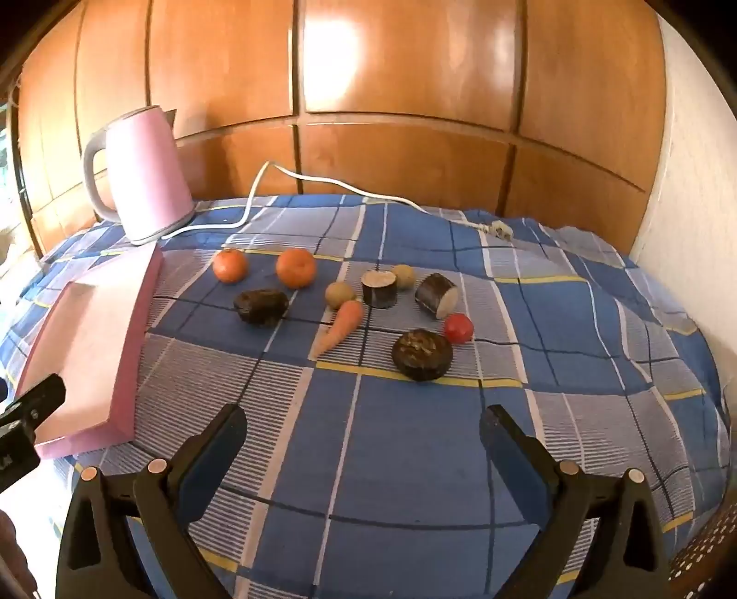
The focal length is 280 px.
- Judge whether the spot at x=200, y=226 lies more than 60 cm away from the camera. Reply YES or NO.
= NO.
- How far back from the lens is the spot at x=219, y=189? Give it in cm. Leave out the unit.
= 51.0
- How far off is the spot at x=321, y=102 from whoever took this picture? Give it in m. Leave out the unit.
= 0.383
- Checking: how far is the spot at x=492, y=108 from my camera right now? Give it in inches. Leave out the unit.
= 13.5
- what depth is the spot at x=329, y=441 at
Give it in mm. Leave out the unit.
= 164
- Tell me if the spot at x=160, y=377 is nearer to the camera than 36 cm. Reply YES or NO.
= YES.
